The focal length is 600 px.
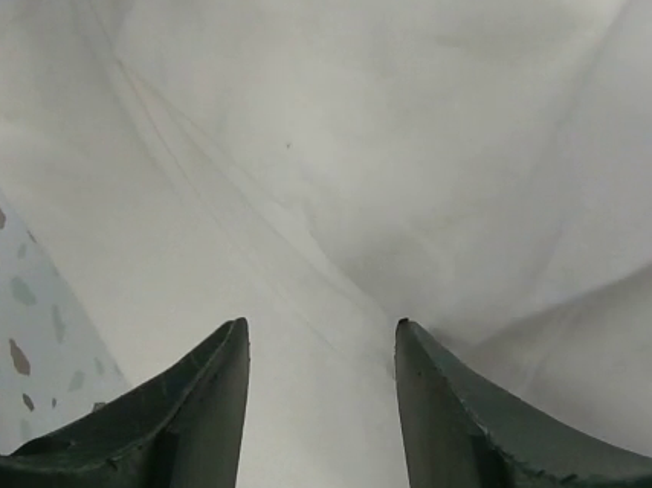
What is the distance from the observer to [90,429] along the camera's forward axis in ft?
0.264

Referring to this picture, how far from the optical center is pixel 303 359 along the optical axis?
21.2 cm

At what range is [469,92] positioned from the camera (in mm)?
176

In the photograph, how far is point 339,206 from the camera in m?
0.201

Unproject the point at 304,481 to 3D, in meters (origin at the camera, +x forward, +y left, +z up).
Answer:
(0.216, 0.008, -0.087)

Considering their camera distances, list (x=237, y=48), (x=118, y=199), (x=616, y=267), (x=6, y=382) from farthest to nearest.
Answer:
1. (x=6, y=382)
2. (x=118, y=199)
3. (x=237, y=48)
4. (x=616, y=267)

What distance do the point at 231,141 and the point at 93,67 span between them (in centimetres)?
7.8

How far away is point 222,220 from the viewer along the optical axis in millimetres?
224

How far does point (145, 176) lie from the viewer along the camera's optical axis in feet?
0.795

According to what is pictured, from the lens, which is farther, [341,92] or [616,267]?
[341,92]

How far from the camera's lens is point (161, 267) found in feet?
0.791

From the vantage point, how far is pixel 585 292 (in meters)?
0.164

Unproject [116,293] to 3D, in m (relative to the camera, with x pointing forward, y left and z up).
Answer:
(0.255, 0.089, -0.021)

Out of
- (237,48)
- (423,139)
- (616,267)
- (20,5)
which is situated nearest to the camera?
(616,267)

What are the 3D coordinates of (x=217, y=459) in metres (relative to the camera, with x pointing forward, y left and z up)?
(0.107, 0.020, -0.039)

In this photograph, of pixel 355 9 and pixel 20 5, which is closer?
pixel 355 9

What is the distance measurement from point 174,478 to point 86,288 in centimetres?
20.6

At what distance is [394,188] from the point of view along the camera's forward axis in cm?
19.0

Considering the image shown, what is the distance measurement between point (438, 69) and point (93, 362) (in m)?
0.196

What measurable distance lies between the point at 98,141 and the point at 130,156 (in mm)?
20

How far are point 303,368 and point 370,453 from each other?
3.7 cm

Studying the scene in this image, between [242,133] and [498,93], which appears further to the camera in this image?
[242,133]

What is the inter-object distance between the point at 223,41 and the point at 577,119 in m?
0.125
